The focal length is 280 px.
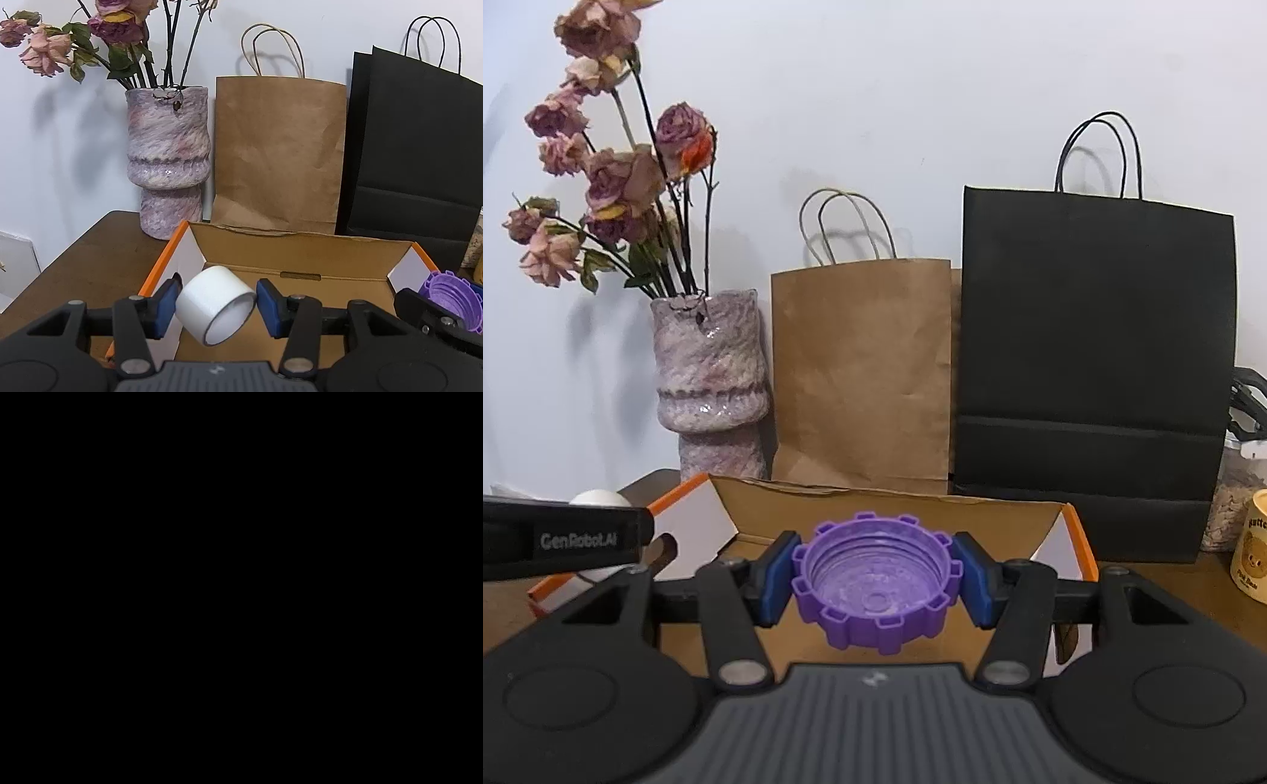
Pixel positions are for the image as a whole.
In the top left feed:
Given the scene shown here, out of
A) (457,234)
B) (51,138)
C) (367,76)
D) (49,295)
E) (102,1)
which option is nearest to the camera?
(102,1)

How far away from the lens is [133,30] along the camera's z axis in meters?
0.262

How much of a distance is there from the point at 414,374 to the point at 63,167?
68.2 cm

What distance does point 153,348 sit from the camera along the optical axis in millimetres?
207

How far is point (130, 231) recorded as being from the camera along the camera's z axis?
1.506 feet

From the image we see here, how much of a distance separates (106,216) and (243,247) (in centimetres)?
30.3

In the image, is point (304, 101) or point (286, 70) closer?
point (304, 101)

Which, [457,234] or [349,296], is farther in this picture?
[457,234]

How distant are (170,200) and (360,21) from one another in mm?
446

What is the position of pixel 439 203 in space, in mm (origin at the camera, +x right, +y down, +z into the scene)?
(311, 5, 357)

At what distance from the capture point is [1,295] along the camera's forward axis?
79.9 centimetres

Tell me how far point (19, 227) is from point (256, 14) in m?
0.830

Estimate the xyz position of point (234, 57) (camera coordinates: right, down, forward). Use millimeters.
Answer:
(-9, -236, 433)

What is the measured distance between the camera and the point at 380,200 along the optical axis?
0.371 meters

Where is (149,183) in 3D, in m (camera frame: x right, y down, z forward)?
(-0.131, -0.019, 0.386)

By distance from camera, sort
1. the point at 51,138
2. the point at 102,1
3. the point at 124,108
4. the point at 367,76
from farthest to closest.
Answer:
the point at 51,138 → the point at 124,108 → the point at 367,76 → the point at 102,1

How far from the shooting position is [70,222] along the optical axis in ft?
1.962

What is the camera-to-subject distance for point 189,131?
381mm

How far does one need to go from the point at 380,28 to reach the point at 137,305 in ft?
1.719

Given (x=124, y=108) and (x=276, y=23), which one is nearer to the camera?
(x=276, y=23)

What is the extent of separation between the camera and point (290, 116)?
0.400m

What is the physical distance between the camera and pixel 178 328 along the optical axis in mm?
257

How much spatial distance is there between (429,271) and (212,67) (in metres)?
0.453
